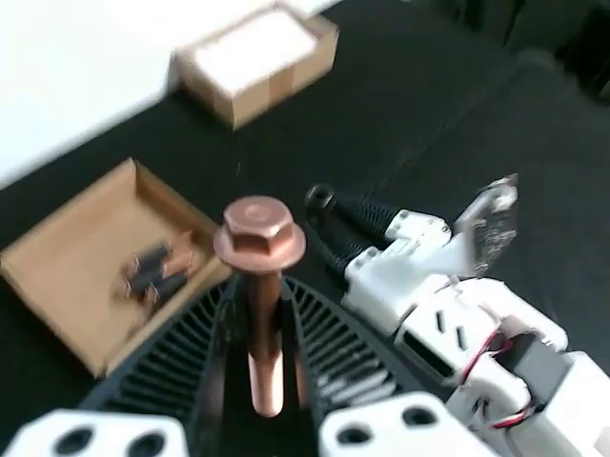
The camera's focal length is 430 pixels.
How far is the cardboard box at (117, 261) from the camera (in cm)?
43.7
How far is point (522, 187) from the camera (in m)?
0.566
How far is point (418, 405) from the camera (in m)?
0.077
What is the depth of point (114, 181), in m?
0.520
